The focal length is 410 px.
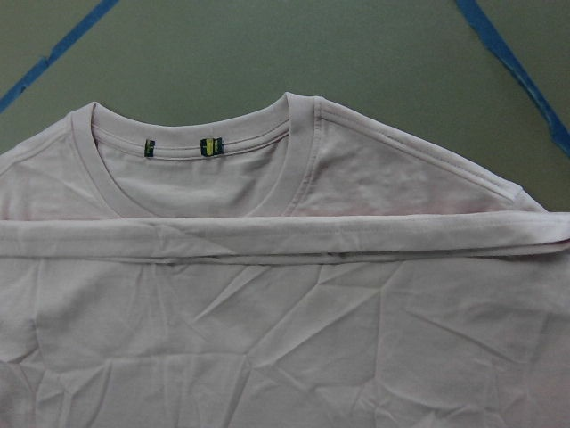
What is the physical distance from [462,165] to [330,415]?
184 millimetres

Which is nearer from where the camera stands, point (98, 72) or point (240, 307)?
point (240, 307)

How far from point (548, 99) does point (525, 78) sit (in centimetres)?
1.7

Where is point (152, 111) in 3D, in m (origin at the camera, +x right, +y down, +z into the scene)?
(-0.098, -0.075, 0.303)

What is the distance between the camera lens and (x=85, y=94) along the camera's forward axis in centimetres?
31.7

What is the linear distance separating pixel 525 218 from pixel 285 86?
0.553 feet

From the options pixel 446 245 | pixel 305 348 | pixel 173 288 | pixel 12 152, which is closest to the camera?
pixel 446 245

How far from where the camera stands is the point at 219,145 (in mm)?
291

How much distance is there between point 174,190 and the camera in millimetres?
301

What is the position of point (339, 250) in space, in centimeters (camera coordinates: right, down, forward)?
(3.5, 2.4, 26.5)

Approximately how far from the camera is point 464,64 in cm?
24.7

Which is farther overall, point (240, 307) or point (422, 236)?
point (240, 307)

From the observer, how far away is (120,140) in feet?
1.019

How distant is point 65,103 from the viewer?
322 mm

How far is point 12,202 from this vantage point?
338 mm

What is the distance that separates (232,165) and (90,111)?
12.4 centimetres

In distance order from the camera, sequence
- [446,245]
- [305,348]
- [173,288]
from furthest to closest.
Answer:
[173,288]
[305,348]
[446,245]

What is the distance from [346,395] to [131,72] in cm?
27.6

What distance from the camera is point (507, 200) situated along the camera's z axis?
0.799ft

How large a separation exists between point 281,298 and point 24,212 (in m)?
0.225

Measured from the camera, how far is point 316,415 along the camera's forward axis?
11.03 inches

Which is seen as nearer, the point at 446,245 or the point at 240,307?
the point at 446,245

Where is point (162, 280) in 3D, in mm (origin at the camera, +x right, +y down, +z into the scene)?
(-92, 50, 307)
